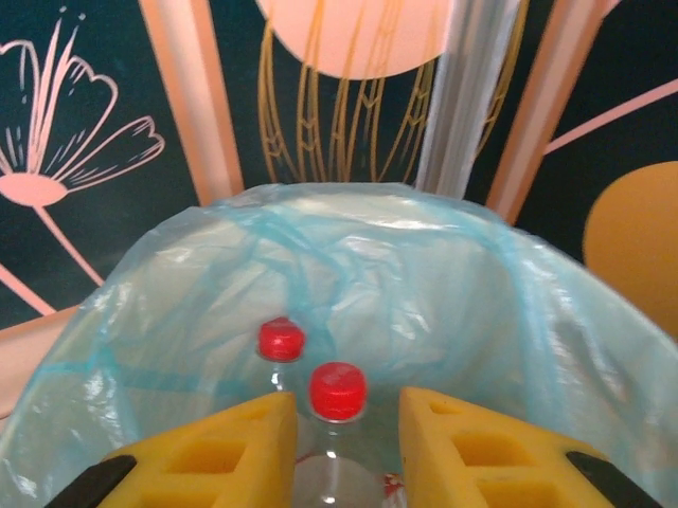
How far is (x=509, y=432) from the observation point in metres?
0.069

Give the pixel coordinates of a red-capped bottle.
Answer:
[338, 392]

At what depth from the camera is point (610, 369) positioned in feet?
0.577

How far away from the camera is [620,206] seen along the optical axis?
331mm

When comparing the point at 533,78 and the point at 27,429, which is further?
the point at 533,78

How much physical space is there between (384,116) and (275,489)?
1.309ft

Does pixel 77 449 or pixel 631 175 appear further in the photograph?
pixel 631 175

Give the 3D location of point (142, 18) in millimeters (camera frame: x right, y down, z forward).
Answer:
(-129, -158, 272)

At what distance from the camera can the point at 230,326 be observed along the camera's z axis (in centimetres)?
25.5

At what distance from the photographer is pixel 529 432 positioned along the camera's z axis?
0.226ft

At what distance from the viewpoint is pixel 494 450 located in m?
0.070

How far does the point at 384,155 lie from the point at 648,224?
25.0 centimetres

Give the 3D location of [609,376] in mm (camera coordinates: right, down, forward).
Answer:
(115, 50, 176)

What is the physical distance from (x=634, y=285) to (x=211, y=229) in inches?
13.24

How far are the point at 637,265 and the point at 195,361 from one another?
1.116 feet

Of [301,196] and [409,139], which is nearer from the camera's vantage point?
[301,196]

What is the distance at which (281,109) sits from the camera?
1.189 ft

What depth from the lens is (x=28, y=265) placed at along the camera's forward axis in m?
0.354
